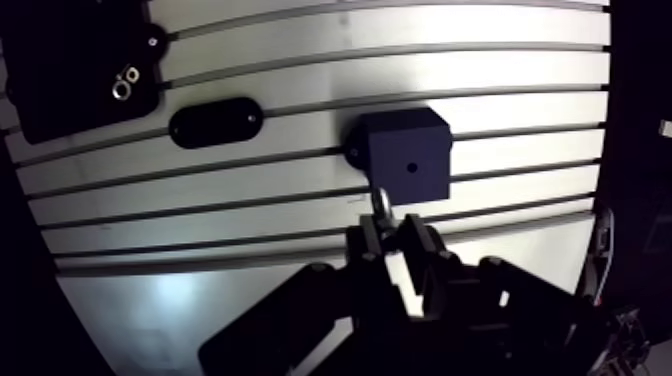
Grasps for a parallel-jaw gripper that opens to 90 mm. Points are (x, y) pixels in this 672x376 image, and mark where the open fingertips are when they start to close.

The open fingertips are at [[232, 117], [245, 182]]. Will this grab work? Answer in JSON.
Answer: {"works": false, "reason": "finger_hits_object"}

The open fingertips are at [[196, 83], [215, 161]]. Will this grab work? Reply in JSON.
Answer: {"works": true}

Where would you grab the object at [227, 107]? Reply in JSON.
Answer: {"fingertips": [[198, 87], [225, 155]]}

